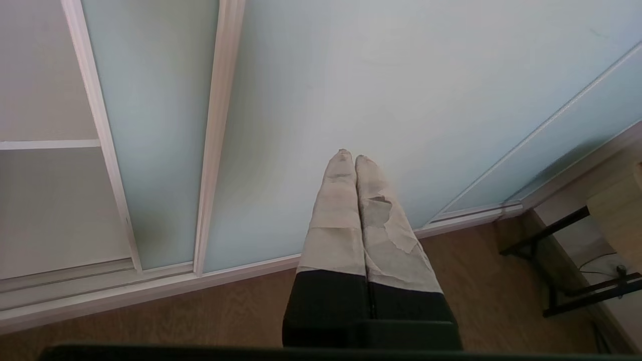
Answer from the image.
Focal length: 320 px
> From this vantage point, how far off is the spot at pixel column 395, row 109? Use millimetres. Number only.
595
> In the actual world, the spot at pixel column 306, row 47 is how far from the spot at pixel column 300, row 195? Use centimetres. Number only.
35.6
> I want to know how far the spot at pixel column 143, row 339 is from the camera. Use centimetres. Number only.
79.9
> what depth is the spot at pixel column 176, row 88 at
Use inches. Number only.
16.0
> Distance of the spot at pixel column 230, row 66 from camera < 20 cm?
no
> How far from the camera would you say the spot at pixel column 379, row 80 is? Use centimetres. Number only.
51.8
